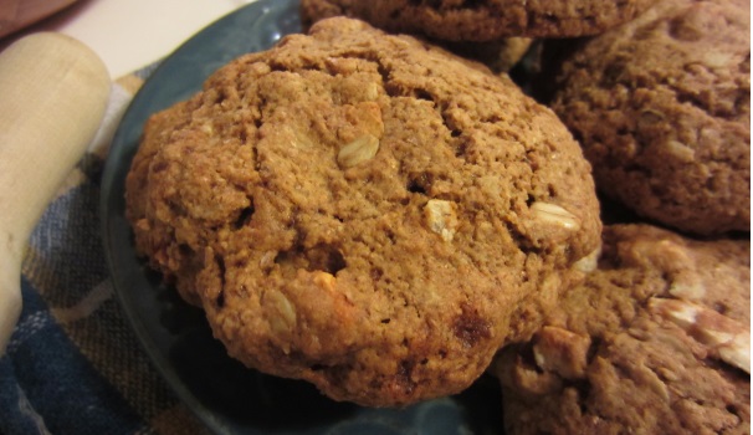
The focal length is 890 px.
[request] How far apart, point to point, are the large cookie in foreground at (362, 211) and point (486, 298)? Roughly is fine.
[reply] 24 mm
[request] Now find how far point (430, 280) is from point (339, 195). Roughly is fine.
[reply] 20 mm
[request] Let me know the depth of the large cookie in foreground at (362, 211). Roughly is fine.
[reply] 141 mm
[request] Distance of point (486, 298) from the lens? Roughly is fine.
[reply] 137 mm
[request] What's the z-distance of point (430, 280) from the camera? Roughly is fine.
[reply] 136 mm
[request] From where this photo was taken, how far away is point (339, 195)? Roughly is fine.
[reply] 142 mm
